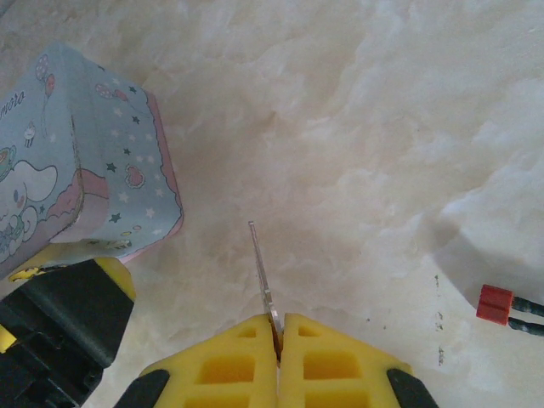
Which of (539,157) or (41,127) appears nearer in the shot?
(539,157)

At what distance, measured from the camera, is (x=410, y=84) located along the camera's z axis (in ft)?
0.547

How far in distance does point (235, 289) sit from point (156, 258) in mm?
73

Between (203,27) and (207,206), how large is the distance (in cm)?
13.8

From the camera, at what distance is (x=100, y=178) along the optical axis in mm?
181

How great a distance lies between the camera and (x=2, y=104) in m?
0.224

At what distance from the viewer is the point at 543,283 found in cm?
13.0

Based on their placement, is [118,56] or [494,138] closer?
[494,138]

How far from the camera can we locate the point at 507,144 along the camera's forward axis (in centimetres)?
14.2

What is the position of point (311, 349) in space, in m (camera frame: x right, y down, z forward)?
(0.008, 0.031, 0.072)

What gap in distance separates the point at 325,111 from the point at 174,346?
0.585ft

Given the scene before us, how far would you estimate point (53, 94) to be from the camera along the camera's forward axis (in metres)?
0.192

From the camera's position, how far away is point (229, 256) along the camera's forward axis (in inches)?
8.23

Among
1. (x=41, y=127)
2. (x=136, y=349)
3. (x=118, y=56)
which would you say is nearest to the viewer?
(x=41, y=127)

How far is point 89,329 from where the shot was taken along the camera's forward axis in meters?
0.167

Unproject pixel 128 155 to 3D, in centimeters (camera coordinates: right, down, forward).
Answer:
(-9.0, -3.3, 20.9)

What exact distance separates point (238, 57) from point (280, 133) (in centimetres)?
7.0
